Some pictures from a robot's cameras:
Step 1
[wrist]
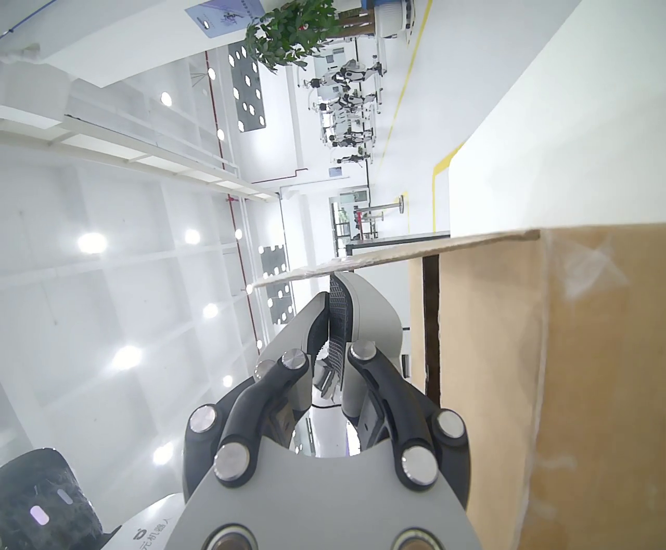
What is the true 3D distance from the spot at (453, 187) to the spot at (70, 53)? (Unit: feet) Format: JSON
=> {"result_ft": 14.5}
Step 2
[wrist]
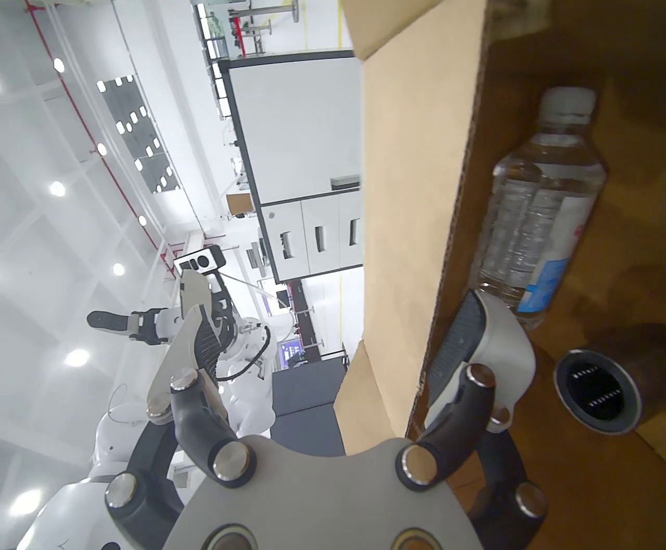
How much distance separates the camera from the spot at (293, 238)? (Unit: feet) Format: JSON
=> {"result_ft": 3.1}
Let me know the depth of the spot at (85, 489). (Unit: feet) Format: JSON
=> {"result_ft": 1.2}
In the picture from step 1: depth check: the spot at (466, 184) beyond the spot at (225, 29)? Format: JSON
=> {"result": false}
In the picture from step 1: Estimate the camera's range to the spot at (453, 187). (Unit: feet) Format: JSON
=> {"result_ft": 2.0}
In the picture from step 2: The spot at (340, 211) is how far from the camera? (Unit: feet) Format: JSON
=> {"result_ft": 3.0}
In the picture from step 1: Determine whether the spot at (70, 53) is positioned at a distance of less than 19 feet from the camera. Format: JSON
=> {"result": true}
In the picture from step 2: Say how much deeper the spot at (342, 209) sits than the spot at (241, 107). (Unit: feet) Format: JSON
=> {"result_ft": 1.0}
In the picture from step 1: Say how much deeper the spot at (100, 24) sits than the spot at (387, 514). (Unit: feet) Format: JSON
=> {"result_ft": 7.2}
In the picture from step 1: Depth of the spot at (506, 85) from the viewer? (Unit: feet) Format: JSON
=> {"result_ft": 4.0}
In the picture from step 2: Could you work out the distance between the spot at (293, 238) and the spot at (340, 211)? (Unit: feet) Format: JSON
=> {"result_ft": 0.6}
